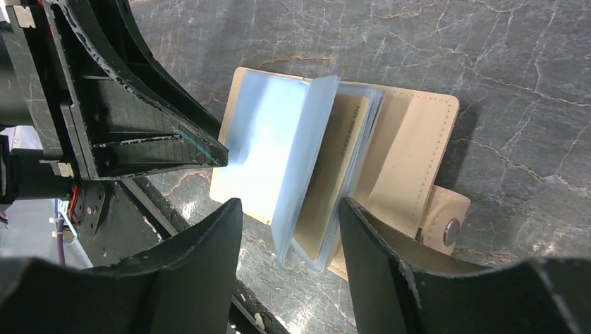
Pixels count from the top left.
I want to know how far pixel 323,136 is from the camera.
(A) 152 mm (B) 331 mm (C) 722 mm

A

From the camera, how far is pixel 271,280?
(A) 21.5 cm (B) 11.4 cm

A

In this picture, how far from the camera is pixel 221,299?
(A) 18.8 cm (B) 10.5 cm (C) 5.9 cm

B

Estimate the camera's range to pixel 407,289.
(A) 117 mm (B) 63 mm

B

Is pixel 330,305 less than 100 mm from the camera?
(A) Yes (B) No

B

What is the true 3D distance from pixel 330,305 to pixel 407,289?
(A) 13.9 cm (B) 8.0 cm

A

